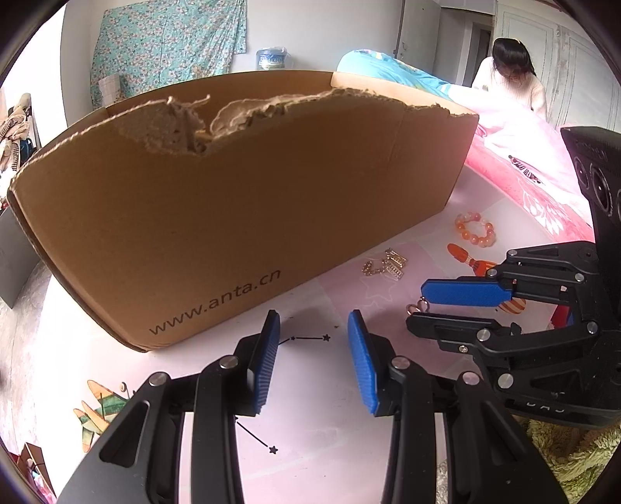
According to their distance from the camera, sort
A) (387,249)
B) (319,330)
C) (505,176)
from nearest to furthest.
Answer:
(319,330)
(387,249)
(505,176)

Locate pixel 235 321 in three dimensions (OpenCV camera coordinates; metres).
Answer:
(-0.043, 0.035, 0.128)

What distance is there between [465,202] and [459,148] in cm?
10.6

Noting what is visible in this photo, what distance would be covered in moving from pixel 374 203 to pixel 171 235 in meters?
0.11

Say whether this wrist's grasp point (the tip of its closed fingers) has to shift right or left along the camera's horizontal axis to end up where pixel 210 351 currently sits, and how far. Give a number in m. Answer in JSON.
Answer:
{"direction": "left", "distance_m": 0.054}

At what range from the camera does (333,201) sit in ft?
0.36

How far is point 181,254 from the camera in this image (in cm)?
7.9

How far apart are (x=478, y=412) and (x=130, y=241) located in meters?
0.12

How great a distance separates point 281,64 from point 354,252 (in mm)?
2045

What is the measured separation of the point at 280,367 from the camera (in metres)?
0.11

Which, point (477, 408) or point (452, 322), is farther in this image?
point (452, 322)

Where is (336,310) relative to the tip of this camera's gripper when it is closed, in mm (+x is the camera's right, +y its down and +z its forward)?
(15, -6, 6)

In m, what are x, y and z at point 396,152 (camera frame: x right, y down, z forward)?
(0.045, -0.057, 0.111)

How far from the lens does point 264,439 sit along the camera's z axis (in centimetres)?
8.5

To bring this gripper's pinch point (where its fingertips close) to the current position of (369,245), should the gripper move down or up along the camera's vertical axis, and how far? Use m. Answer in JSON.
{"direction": "up", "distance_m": 0.046}

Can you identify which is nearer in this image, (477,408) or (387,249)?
(477,408)

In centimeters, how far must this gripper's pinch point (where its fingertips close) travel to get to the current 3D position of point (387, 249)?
8.4

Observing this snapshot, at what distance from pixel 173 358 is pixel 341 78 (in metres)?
0.34

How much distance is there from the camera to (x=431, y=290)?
13.9 cm

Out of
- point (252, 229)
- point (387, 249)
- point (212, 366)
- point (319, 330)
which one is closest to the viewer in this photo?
point (212, 366)

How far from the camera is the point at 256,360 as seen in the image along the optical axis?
7.7 cm

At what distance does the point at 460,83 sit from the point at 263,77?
3.48m

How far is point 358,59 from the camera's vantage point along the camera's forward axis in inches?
17.40

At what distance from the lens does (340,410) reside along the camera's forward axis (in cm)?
9.7

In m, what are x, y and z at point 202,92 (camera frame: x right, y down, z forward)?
(-0.116, -0.180, 0.190)

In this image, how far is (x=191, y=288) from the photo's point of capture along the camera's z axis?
9.3 cm
